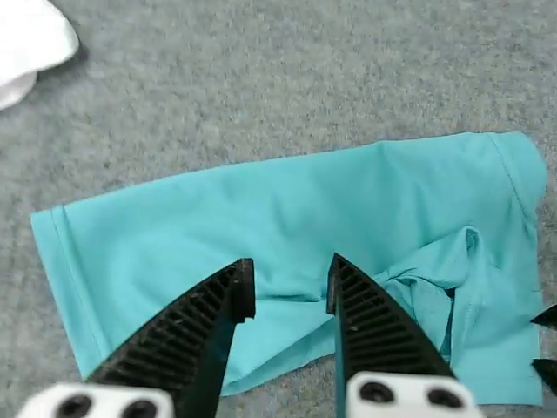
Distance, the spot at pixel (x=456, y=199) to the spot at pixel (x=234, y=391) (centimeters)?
20.2 cm.
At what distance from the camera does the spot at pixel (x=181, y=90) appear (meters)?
0.323 m.
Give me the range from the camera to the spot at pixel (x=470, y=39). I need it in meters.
0.324 m.
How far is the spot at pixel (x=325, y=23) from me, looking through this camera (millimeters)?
320 mm.
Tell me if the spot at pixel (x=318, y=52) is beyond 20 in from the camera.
No.
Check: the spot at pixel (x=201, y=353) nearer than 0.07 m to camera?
No.
